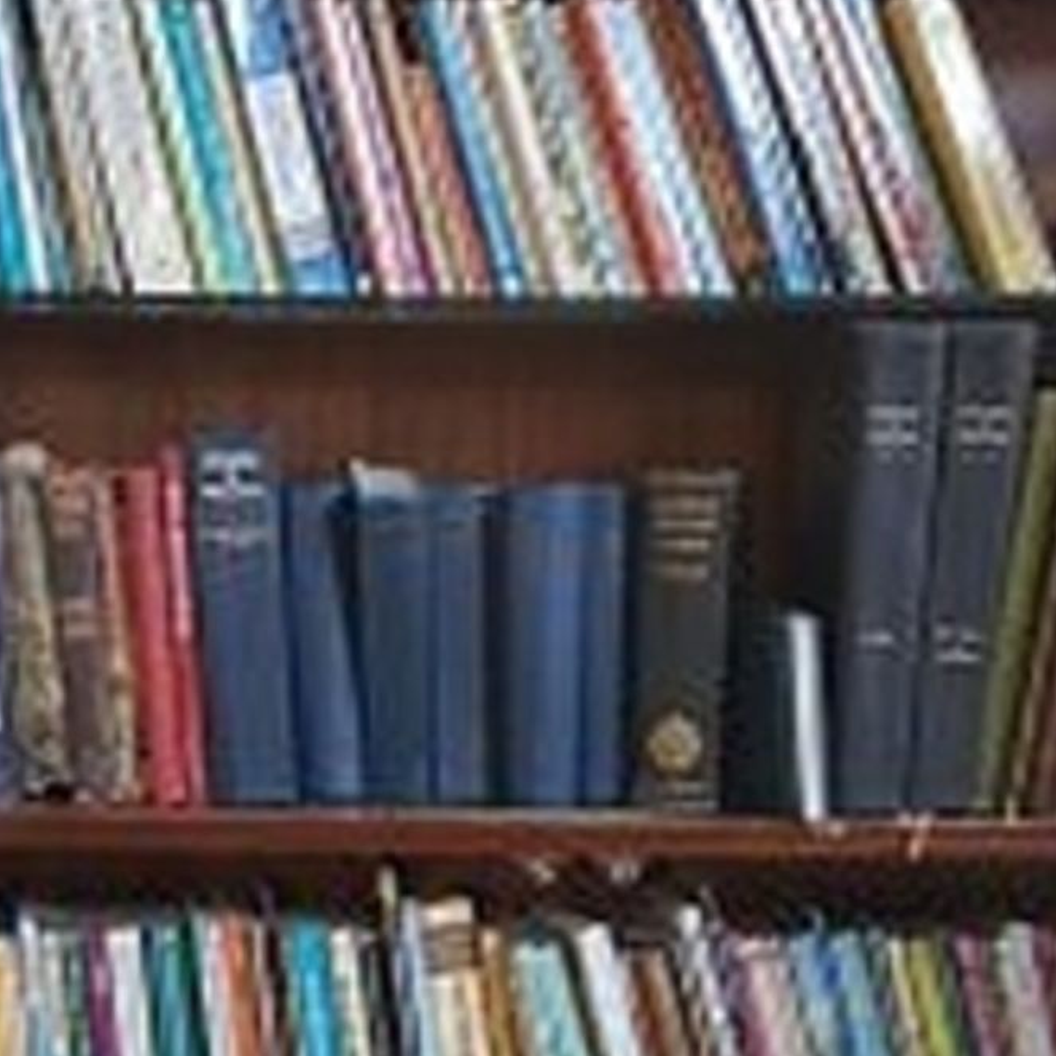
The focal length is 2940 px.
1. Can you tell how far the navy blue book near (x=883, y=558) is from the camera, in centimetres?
178.5 centimetres
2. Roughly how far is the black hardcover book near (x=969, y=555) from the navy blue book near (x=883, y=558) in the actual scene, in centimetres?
5.3 centimetres
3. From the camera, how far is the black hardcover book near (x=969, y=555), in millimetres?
1788 millimetres
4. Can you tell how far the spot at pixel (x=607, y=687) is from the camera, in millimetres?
1827 millimetres
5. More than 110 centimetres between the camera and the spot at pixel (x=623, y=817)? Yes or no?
yes
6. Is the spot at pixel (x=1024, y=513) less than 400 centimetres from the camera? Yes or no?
yes
